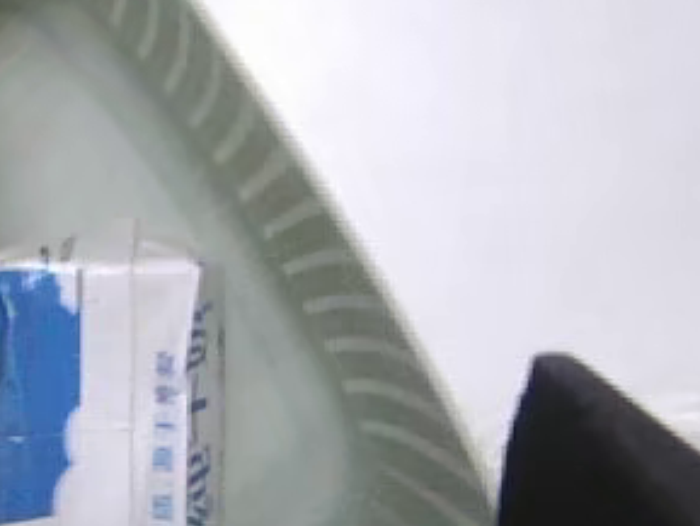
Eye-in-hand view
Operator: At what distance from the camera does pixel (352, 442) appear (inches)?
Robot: Estimated at 13.7 inches.
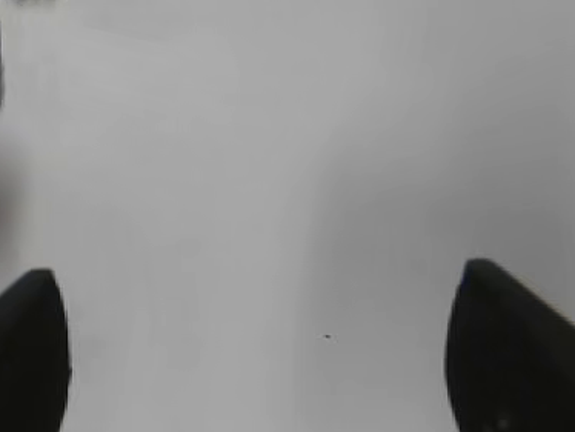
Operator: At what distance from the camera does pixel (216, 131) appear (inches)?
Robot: Estimated at 13.2 inches.
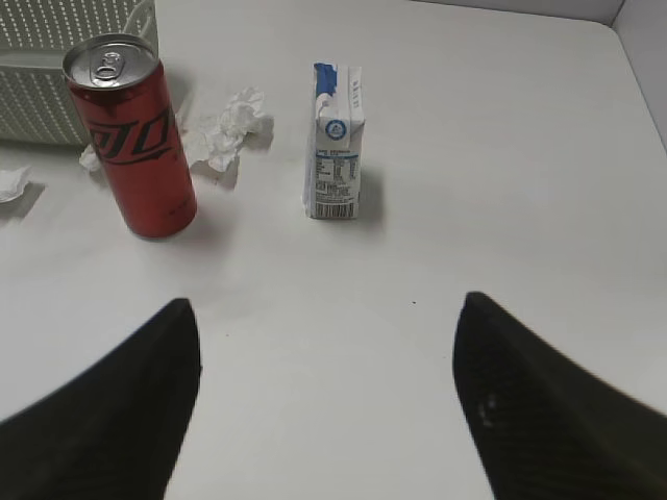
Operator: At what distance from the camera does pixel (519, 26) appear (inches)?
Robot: Estimated at 24.4 inches.
